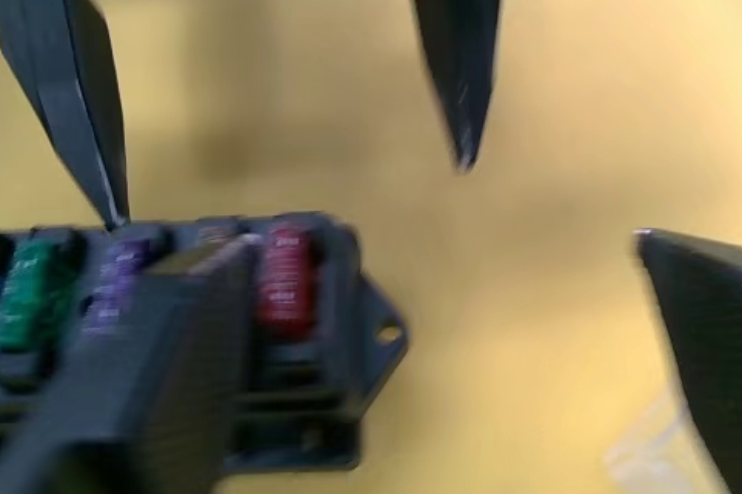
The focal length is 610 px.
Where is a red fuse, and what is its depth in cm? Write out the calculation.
Position in the image: (288, 277)
Edges: (286, 223), (286, 339)
Span in the image = 339 - 223 = 116 px
Actual span: about 2.2 cm
Depth = focal length * actual span / span in the image = 610 * 2.2 / 116 = 11.6 cm
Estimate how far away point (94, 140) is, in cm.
11.6
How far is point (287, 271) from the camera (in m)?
0.114
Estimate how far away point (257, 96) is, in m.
0.175
